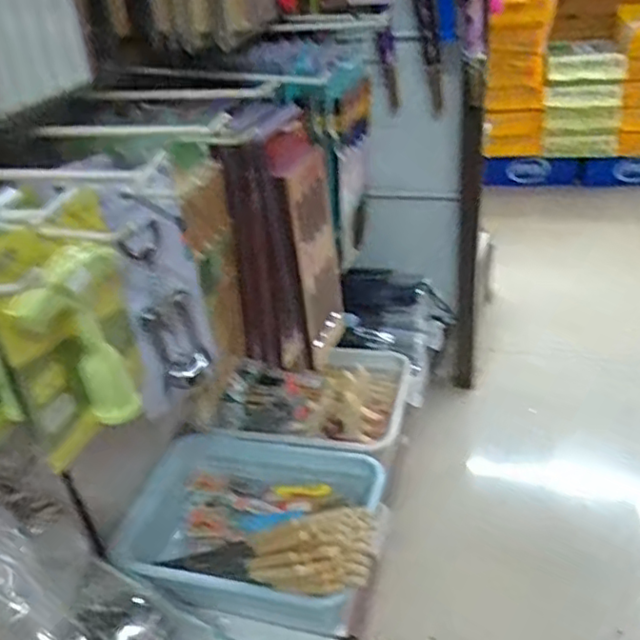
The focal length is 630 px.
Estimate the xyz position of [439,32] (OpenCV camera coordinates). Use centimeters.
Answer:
(20.5, -49.3, 109.3)

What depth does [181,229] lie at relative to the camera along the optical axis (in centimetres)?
54.6

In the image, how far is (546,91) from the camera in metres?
2.308

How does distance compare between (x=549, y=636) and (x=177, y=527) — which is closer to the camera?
(x=177, y=527)

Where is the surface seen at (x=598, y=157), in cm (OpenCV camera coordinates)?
(102.4, -59.7, 233.0)

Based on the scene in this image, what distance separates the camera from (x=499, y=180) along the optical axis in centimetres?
251.6

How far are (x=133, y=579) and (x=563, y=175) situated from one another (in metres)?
2.209

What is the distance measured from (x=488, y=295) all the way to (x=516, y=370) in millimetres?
297

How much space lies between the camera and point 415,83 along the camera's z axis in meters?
1.176

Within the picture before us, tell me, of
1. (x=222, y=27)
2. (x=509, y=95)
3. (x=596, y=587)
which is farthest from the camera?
(x=509, y=95)

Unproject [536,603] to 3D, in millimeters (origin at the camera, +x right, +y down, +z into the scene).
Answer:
(505, 661, 1458)

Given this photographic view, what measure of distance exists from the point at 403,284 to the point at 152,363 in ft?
2.711

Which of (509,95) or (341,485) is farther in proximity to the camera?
(509,95)

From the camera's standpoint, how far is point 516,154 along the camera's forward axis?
7.853ft

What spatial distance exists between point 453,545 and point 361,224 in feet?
2.572

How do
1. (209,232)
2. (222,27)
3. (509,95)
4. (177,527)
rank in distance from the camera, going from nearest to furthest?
(222,27) → (209,232) → (177,527) → (509,95)

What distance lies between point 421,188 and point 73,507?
0.857 m

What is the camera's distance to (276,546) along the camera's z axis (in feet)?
2.223

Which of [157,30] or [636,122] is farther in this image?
[636,122]

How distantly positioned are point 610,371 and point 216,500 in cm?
103.7

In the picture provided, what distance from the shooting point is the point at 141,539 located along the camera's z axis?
92.9cm

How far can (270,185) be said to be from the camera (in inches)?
25.47

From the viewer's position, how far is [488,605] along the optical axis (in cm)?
147.9
